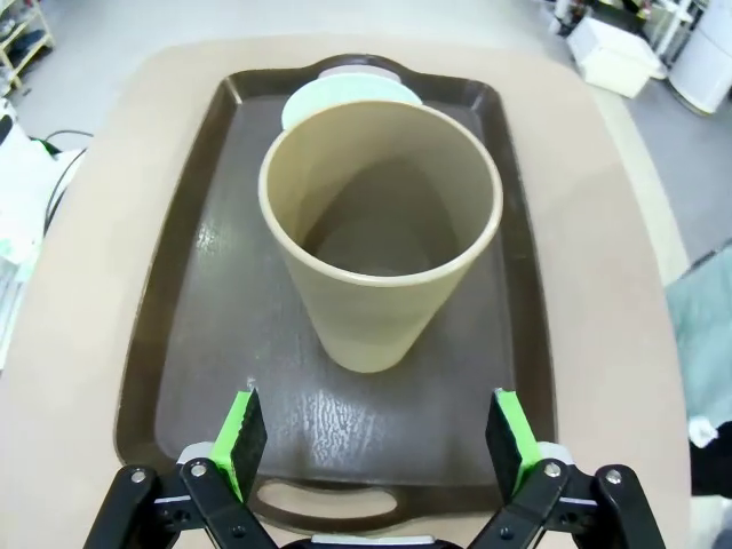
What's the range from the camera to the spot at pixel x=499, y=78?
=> About 0.435 meters.
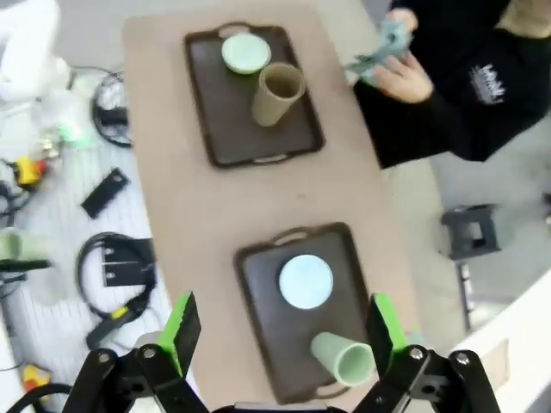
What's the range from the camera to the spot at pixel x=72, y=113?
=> About 0.653 meters.
